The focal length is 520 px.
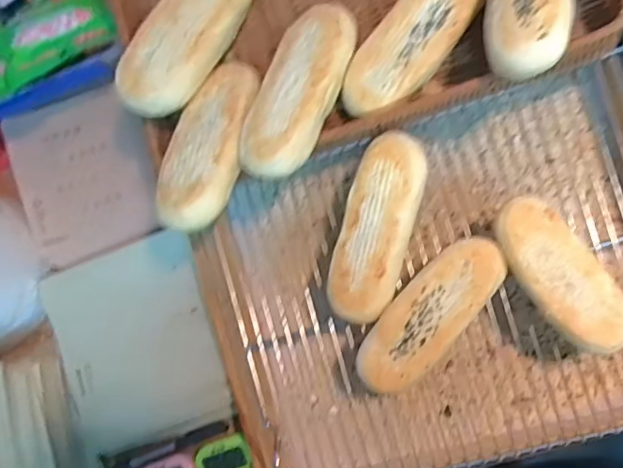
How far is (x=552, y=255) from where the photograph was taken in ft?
1.239

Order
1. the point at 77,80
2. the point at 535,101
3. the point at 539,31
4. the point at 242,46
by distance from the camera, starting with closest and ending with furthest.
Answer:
the point at 539,31 → the point at 535,101 → the point at 242,46 → the point at 77,80

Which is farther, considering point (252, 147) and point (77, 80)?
point (77, 80)

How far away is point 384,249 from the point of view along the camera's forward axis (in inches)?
16.84

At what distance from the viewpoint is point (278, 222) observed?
527mm

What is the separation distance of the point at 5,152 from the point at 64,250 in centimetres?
11.7

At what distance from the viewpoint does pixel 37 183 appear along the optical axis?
2.032ft

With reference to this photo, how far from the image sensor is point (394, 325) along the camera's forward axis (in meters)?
0.421

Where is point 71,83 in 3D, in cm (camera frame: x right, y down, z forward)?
(-22.2, -14.2, 57.8)

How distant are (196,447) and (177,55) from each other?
0.383 metres

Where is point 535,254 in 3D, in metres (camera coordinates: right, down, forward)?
(0.175, 0.016, 0.380)

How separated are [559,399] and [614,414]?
59mm

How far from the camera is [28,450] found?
549mm

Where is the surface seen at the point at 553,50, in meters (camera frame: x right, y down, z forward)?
(0.170, -0.127, 0.349)

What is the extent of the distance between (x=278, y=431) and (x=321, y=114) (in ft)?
0.968

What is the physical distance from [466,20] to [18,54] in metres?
0.419

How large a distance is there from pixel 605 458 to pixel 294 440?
1.311 feet

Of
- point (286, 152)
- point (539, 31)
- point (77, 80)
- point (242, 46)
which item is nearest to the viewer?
point (539, 31)

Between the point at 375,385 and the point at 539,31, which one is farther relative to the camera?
the point at 375,385

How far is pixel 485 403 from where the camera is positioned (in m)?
0.464

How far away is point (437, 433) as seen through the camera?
1.562 ft

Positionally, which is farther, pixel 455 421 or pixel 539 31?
pixel 455 421

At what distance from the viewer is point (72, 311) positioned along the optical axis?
611 mm
